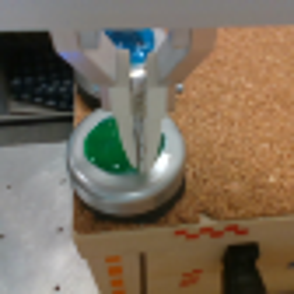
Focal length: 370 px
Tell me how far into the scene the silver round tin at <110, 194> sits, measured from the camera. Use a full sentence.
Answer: Relative to the camera, the silver round tin at <110, 194> sits at a depth of 193 mm.
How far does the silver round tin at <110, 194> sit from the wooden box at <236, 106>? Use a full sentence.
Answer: Measured point to point, the wooden box at <236, 106> and the silver round tin at <110, 194> are 127 mm apart.
